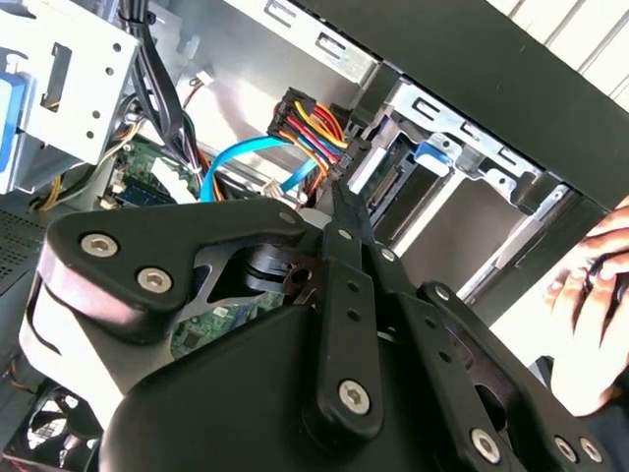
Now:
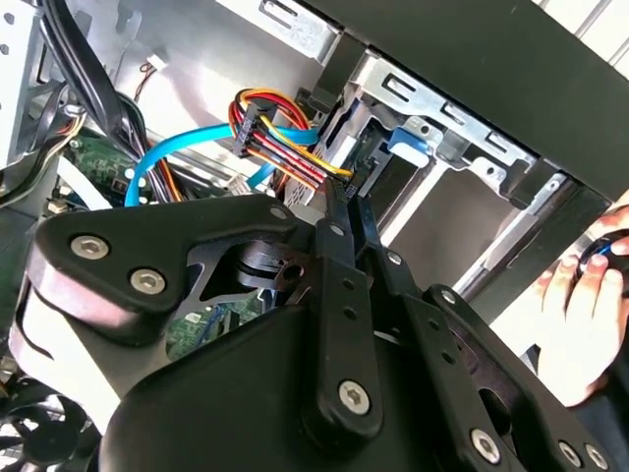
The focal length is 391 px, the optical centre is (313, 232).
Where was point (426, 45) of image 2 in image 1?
[449, 75]
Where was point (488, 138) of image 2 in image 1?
[501, 152]
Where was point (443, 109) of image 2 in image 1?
[462, 127]
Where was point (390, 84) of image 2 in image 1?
[419, 106]
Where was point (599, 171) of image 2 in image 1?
[597, 184]
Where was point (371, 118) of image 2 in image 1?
[400, 133]
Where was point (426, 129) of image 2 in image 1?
[447, 143]
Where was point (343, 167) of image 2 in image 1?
[373, 174]
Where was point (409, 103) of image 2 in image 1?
[434, 122]
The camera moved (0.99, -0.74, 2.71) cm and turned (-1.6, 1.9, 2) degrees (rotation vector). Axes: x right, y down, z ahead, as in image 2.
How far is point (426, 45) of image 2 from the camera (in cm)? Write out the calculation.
Match in image 1: (449, 75)
Lens distortion: small
Without the rotation = (449, 75) rotated by (1.6, -1.9, -2) degrees = (430, 59)
Shift in y = 59 − 45 = 14 px
Pixels from centre = 59 − 232 = -173 px
Depth = (focal length × move down − pixels from centre × move ahead) / shift = (391 × (-0.74) − (-173) × 2.71) / 14 = (-289.34 − (-468.83)) / 14 = 179.49 / 14 = 12.8 cm
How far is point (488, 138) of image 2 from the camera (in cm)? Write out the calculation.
Match in image 1: (501, 152)
Lens distortion: small
Without the rotation = (501, 152) rotated by (1.6, -1.9, -2) degrees = (483, 136)
Shift in x = 483 − 488 = -5 px, too small to triangulate
Depth by eye ≈ 14.5 cm
